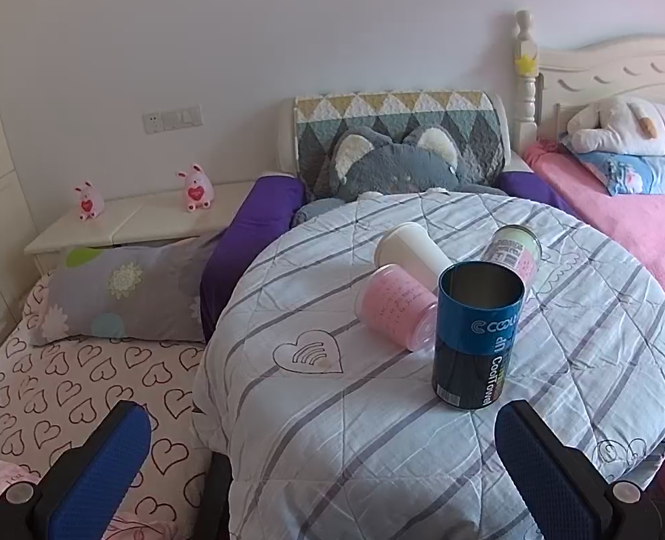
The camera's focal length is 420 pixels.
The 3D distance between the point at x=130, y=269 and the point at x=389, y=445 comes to 1082 millimeters.
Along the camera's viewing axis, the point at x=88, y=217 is 1518 millimeters out.
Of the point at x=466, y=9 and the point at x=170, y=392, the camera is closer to the point at x=170, y=392.
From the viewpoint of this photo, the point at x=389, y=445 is 304 millimeters away.
